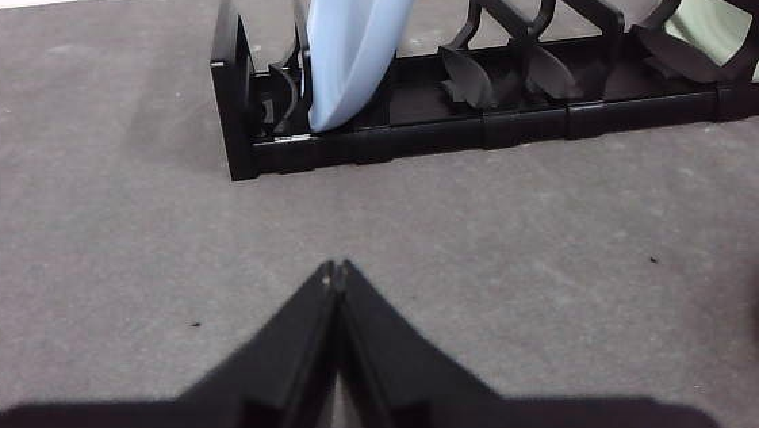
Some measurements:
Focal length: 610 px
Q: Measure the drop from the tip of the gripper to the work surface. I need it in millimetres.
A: 120 mm.
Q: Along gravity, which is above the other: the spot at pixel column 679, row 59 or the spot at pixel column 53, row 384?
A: The spot at pixel column 679, row 59.
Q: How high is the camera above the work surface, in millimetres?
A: 211 mm.
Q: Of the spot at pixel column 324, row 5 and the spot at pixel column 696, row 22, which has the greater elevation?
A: The spot at pixel column 324, row 5.
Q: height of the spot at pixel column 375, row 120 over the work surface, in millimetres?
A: 26 mm.
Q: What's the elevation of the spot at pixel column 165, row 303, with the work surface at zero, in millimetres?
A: 0 mm.
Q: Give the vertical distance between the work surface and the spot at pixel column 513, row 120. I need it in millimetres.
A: 17 mm.
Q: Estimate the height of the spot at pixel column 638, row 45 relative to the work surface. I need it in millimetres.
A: 16 mm.
